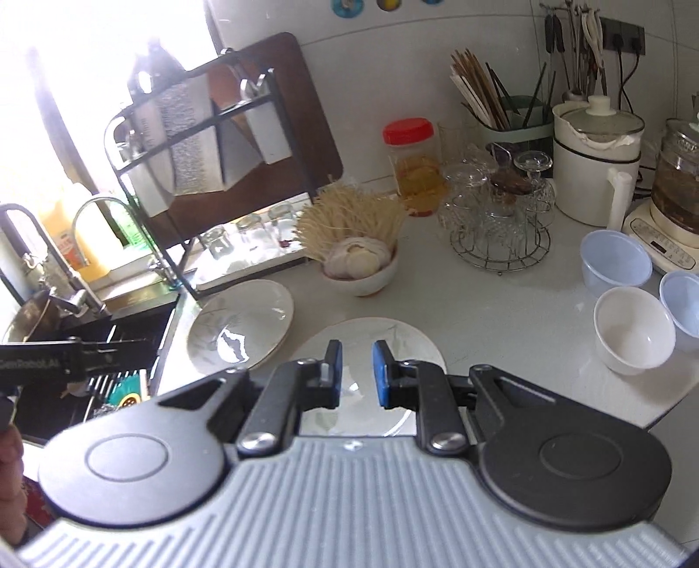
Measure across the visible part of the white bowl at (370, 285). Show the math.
Actual size: about 8.6 cm
Opposite edges: (334, 287), (397, 269)
Apparent size = sqrt((397 - 334)^2 + (287 - 269)^2) = 66 px
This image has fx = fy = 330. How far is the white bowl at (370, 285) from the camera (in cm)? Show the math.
Depth = focal length * actual size / apparent size = 330 * 8.6 / 66 = 43.0 cm
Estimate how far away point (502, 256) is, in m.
0.447
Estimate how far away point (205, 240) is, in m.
0.585
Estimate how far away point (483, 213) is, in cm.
41.1
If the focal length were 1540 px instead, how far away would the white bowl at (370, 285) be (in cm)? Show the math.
Depth = focal length * actual size / apparent size = 1540 * 8.6 / 66 = 200.7 cm
